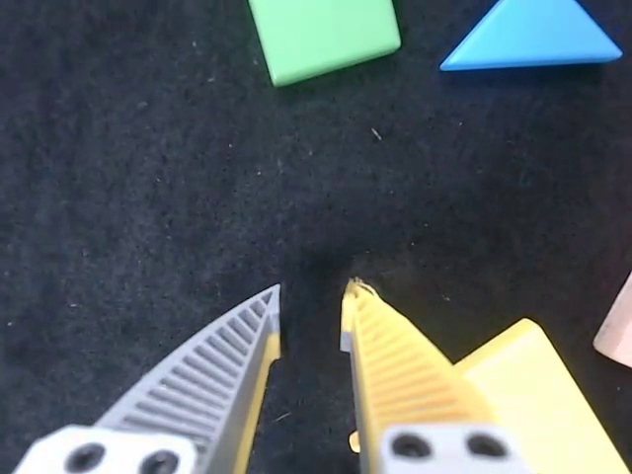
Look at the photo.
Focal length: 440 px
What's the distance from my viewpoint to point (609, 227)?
~0.140 m

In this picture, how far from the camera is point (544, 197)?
~0.140 m

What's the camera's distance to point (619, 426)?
~0.147 m

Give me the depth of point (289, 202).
~0.143 m

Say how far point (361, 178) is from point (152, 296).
~0.079 m

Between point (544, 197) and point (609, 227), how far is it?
~0.023 m

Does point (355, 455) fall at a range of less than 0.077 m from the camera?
no

